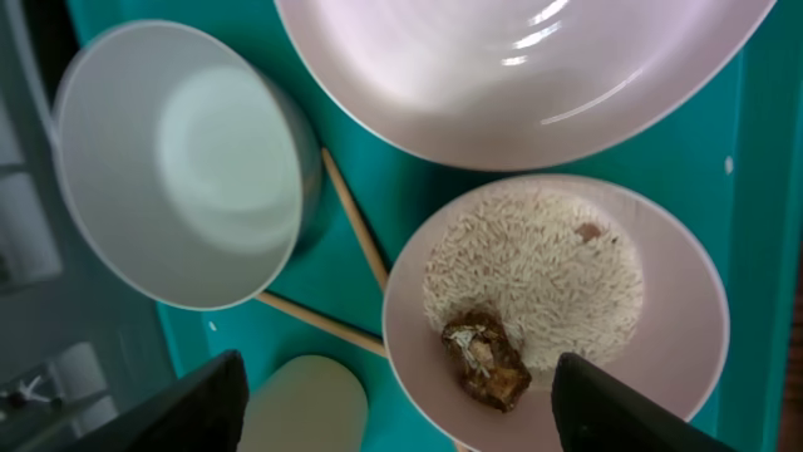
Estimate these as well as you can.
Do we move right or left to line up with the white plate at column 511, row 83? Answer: Right.
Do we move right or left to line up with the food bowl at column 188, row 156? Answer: Left.
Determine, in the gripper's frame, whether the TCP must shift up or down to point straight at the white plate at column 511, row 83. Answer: Up.
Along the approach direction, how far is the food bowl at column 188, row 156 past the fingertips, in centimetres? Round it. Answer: About 14cm.
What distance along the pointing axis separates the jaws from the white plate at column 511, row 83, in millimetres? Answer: About 106mm.
